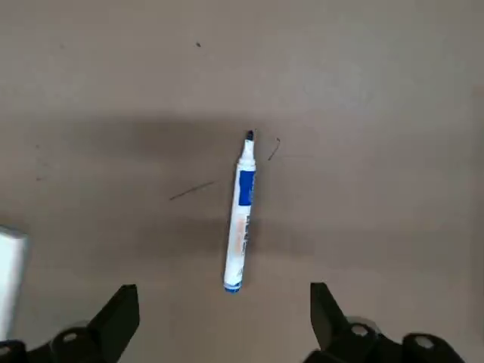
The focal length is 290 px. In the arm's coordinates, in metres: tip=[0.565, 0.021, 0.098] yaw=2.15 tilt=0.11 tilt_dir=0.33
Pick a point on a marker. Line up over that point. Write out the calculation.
Marker: pixel (246, 165)
Spot straight below the gripper: (235, 227)
Error right in the picture ≈ 0.008 m
Error up in the picture ≈ 0.051 m
Picture right, in the arm's axes = (cos(yaw), sin(yaw)) = (cos(2.15), sin(2.15)) = (-0.547, 0.837)
Picture up, in the arm's axes = (-sin(yaw), cos(yaw)) = (-0.837, -0.547)
Move = error right · picture right + error up · picture up = 0.008 · (-0.547, 0.837) + 0.051 · (-0.837, -0.547) = (-0.047, -0.021) m
Target = tip + move = (0.565, 0.021) + (-0.047, -0.021) = (0.518, 0.000) m
Distance to move = √((-0.047)² + (-0.021)²) = 0.051 m
Lined up before the move (within 0.02 m)? 0.051 ≥ 0.02, so no
